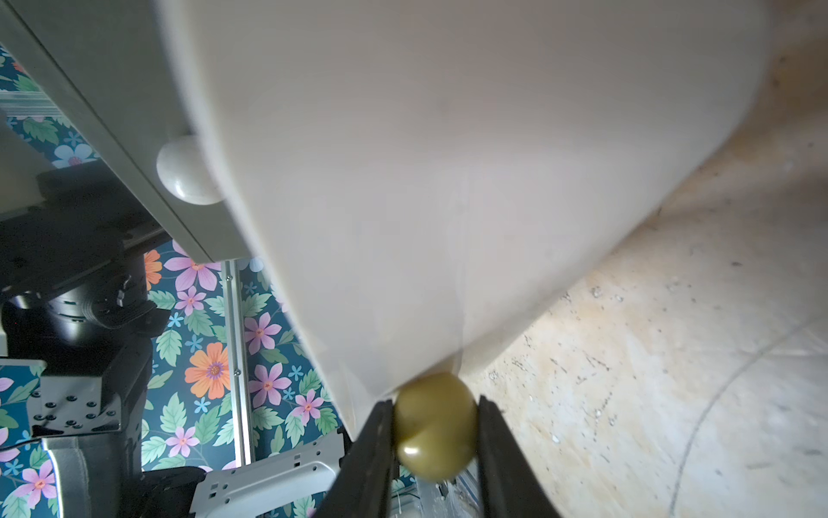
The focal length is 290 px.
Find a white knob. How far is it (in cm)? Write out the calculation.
Position in the image: (184, 170)
Endpoints: (164, 185), (206, 166)
Span in pixels = sqrt((206 - 164)^2 + (185 - 166)^2) = 46 px
Physical span: about 2.2 cm
Depth = focal length * physical span / span in pixels = 290 * 2.2 / 46 = 13.9 cm
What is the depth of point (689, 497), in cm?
12.0
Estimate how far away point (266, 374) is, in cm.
76.9
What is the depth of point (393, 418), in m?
0.09
